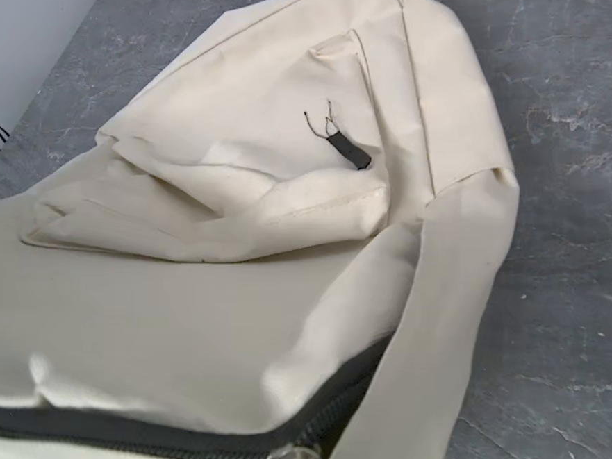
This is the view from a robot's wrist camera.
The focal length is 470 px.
Which is more close to camera, point (337, 196) or point (324, 88)?
Point (337, 196).

11 centimetres: is point (583, 325) farther than that from the camera?
Yes.

Work out which of point (389, 103) and point (175, 33) is closer to the camera.
Point (389, 103).

Find the depth of point (609, 226).
27.0 centimetres.

Distance of point (419, 0) from the lens?
34.3 centimetres.

Using depth, how far is point (419, 0) from point (389, 103)?
7.8 centimetres.

